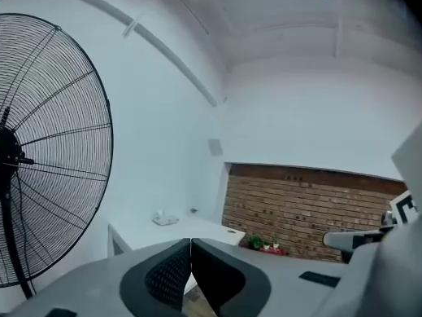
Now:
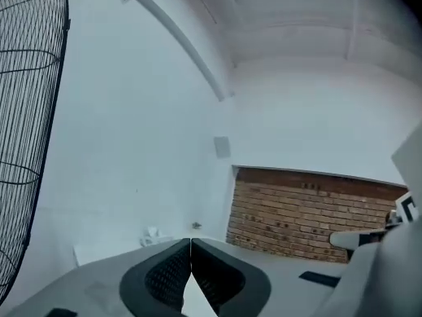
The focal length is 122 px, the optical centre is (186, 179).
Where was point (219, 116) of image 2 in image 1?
[212, 120]
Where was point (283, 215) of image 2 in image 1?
[269, 204]
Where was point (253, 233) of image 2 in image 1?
[243, 219]
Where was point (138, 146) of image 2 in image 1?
[148, 153]
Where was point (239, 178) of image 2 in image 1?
[231, 172]
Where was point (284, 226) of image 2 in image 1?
[270, 212]
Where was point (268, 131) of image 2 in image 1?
[254, 132]
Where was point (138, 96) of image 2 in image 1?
[146, 118]
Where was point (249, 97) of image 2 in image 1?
[239, 101]
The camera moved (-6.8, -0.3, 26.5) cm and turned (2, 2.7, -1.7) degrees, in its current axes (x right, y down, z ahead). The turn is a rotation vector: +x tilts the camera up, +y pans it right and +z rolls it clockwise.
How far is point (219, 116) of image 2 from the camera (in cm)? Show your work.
In image 1: (212, 120)
Lens distortion: too large to triangulate
Depth by eye ≈ 116.6 cm
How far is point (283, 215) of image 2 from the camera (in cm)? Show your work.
In image 1: (269, 204)
Lens distortion: too large to triangulate
Depth by eye ≈ 94.3 cm
